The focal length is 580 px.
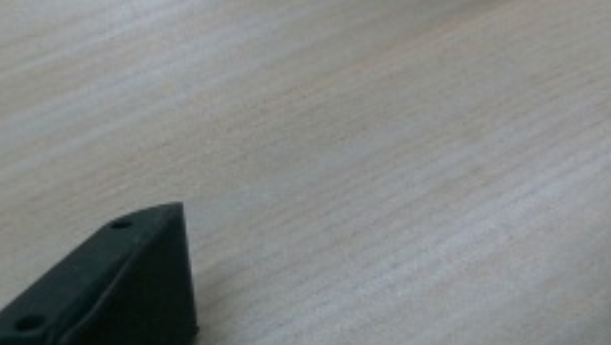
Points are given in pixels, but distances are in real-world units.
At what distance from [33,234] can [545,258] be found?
0.318 ft

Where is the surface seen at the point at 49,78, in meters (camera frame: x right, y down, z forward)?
(-0.055, -0.021, 0.136)

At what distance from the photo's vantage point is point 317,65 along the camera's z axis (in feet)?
0.428

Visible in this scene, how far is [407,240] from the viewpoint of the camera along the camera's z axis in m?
0.107

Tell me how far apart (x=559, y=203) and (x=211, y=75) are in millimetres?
79

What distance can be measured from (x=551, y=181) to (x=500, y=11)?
1.84 inches

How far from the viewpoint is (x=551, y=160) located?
11.2 cm

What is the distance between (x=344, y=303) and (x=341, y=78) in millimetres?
51

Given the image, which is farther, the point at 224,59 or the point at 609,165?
the point at 224,59

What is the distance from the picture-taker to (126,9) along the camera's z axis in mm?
144

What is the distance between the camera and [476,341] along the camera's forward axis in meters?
0.097

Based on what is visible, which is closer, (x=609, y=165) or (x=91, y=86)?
(x=609, y=165)

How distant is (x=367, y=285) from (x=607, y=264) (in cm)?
4.5

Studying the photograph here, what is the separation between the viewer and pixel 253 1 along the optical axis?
0.466 ft

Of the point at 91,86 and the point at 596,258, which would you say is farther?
the point at 91,86

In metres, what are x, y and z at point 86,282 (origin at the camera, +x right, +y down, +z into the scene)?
(-0.024, 0.013, 0.069)

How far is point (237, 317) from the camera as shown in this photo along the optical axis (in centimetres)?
10.4

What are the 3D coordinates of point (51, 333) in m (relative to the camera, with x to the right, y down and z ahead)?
(-0.025, 0.016, 0.061)

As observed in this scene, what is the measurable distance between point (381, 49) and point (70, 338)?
3.62 inches

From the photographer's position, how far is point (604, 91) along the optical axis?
4.70 inches

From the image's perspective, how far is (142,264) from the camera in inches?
3.00
